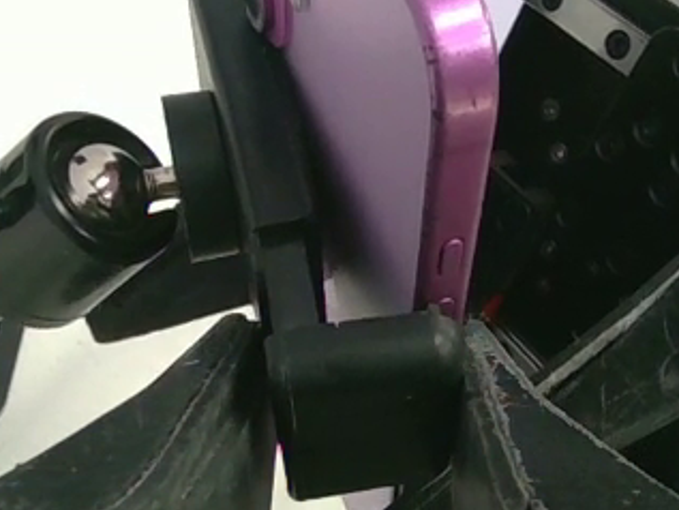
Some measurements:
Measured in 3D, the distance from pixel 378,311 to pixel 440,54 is 4.6cm.
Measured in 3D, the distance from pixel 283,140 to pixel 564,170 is 8.5cm.
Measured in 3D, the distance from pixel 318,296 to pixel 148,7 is 45.3cm.
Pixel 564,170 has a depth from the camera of 19.7cm.
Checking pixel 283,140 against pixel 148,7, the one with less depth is pixel 283,140.
